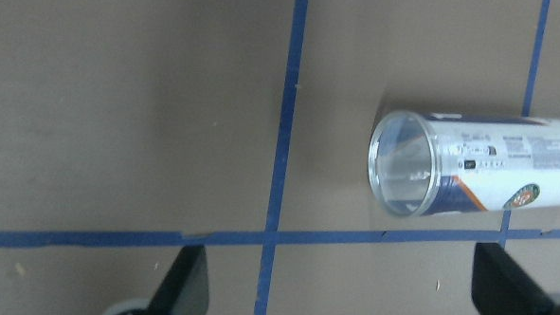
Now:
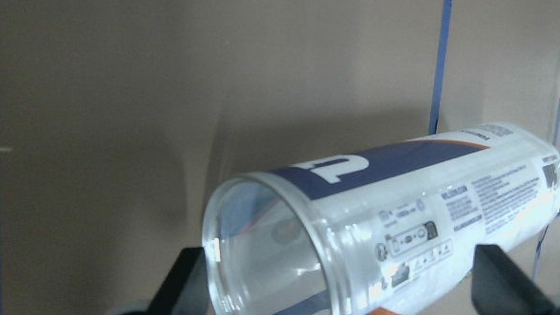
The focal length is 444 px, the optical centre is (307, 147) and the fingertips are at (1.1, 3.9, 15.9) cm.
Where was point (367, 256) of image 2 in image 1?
[452, 150]
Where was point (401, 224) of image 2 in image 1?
[474, 142]
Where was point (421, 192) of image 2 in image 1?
[489, 132]
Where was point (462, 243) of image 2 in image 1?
[514, 166]
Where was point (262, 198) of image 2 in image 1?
[405, 128]
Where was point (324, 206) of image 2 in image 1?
[434, 124]
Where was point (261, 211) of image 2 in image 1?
[402, 135]
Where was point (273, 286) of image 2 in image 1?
[404, 176]
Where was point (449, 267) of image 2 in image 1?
[503, 175]
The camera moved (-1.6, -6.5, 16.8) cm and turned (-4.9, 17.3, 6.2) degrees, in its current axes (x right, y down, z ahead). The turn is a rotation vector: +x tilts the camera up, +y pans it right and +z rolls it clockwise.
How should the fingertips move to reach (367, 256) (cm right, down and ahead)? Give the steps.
Match in image 1: (452, 150)
Lens distortion: small
Without the rotation = (452, 150) rotated by (4.9, -17.3, -6.2) degrees = (311, 105)
Parallax in y = 105 - 256 = -151 px
Pixels from centre = 105 - 147 = -42 px
Depth = (focal length × move down - pixels from centre × move ahead) / parallax = (444 × (-6.5) - (-42) × 16.8) / (-151) = (-2886 - (-705.6)) / (-151) = -2180.4 / (-151) = 14.4 cm
Right of the camera = (x - centre x) × depth / focal length = (367 - 307) × 14.4 / 444 = 1.9 cm
Down from the camera = (y - centre y) × depth / focal length = (256 - 147) × 14.4 / 444 = 3.5 cm
Offset = (right, down, depth) - fingertips = (1.9, 3.5, 14.4) - (1.1, 3.9, 15.9) = (0.8, -0.4, -1.5) cm
Is that point where the fingertips would close? yes
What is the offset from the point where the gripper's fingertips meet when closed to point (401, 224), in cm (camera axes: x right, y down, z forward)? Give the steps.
Match in image 1: (474, 142)
Lens distortion: small
Without the rotation = (474, 142) rotated by (4.9, -17.3, -6.2) degrees = (330, 95)
Parallax in y = 95 - 224 = -129 px
Pixels from centre = 95 - 147 = -52 px
Depth = (focal length × move down - pixels from centre × move ahead) / parallax = (444 × (-6.5) - (-52) × 16.8) / (-129) = (-2886 - (-873.6)) / (-129) = -2012.4 / (-129) = 15.6 cm
Right of the camera = (x - centre x) × depth / focal length = (401 - 307) × 15.6 / 444 = 3.3 cm
Down from the camera = (y - centre y) × depth / focal length = (224 - 147) × 15.6 / 444 = 2.7 cm
Offset = (right, down, depth) - fingertips = (3.3, 2.7, 15.6) - (1.1, 3.9, 15.9) = (2.2, -1.2, -0.3) cm
Is that point where the fingertips would close? maybe
